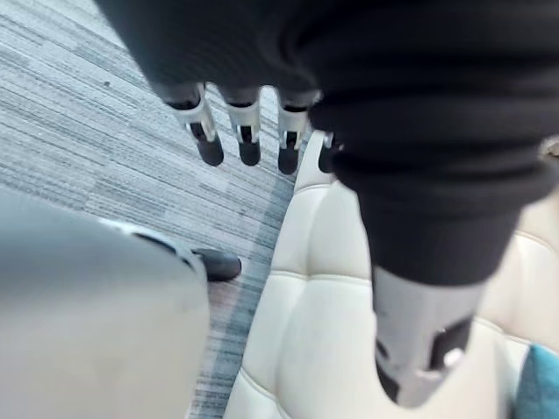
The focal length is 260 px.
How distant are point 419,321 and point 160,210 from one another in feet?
1.854

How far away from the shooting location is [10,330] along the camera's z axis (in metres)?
0.134

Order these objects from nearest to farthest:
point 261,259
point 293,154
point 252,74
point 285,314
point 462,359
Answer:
1. point 252,74
2. point 293,154
3. point 462,359
4. point 285,314
5. point 261,259

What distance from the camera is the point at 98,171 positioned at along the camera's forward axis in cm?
52.8

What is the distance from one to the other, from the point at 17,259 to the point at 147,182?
17.73 inches

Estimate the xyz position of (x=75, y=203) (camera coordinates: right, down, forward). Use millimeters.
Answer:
(-377, -10, 501)

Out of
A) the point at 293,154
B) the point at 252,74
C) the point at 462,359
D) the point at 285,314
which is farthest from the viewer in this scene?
the point at 285,314

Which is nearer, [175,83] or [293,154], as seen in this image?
[175,83]

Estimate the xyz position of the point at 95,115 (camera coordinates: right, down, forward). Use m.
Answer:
(-0.371, -0.189, 0.550)

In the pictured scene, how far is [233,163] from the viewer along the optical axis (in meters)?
0.638

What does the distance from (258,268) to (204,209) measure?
0.183 metres

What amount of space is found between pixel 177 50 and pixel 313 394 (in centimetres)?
37.3

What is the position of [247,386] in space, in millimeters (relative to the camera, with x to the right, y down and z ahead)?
(-54, 304, 447)

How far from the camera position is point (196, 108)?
0.411 ft

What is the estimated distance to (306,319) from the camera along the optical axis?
1.256 feet

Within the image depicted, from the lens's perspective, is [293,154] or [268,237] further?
[268,237]

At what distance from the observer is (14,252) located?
0.136 metres

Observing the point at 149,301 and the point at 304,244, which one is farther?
the point at 304,244

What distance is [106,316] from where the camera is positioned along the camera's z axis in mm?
161

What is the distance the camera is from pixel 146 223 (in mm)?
538

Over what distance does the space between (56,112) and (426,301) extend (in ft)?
2.265

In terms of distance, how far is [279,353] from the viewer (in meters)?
0.405
